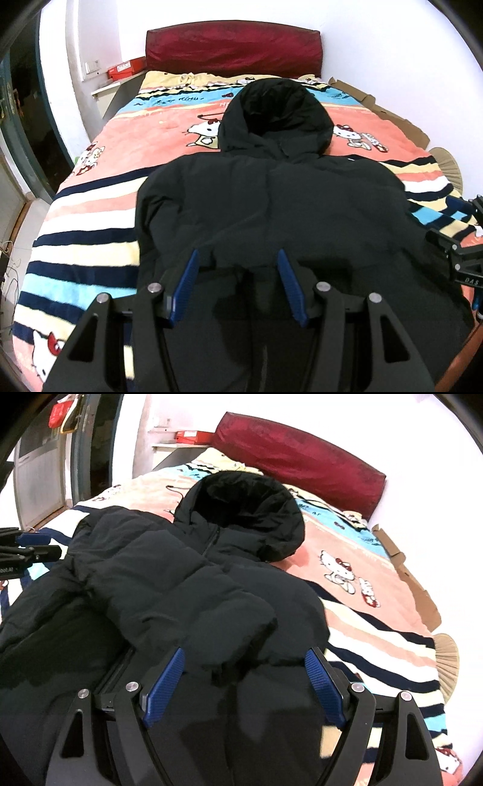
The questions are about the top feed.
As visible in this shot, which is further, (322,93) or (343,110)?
(322,93)

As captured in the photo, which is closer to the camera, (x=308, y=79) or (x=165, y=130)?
(x=165, y=130)

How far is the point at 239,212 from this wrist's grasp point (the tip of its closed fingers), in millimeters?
79

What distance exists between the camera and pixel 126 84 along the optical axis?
3.004 ft

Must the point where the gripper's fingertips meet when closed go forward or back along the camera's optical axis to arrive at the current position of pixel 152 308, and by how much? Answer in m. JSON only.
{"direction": "back", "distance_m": 0.072}

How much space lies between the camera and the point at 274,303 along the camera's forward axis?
0.17m

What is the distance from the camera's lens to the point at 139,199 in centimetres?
22.1

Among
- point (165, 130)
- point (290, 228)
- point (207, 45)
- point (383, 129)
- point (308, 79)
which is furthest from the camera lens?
point (308, 79)

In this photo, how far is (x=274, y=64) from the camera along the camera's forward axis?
45.04 inches

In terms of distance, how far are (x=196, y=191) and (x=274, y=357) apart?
7.83 inches

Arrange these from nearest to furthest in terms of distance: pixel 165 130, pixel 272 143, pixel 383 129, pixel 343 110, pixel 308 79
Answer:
1. pixel 272 143
2. pixel 165 130
3. pixel 383 129
4. pixel 343 110
5. pixel 308 79

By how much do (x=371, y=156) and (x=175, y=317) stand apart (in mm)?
667

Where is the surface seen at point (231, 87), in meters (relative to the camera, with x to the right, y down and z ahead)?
(-0.042, -0.716, 0.976)

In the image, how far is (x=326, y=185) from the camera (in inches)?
9.17

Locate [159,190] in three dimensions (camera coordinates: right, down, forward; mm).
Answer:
(-100, -16, 216)

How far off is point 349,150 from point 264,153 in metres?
0.34

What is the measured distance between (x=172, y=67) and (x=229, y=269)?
4.887 feet

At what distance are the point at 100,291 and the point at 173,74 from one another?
143.2 centimetres

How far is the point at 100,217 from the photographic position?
29.6cm

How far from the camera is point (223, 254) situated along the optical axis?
181mm

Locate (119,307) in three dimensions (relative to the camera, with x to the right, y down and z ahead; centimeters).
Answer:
(-5.4, 4.7, 6.1)

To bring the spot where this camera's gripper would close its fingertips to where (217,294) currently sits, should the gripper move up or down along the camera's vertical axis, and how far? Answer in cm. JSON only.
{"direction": "down", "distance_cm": 6.2}

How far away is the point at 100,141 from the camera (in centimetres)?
53.7

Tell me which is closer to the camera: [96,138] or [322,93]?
[96,138]

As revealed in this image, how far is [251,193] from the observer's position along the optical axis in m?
0.22

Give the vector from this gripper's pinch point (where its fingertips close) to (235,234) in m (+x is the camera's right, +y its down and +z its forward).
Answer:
(-0.003, -0.003, 0.056)
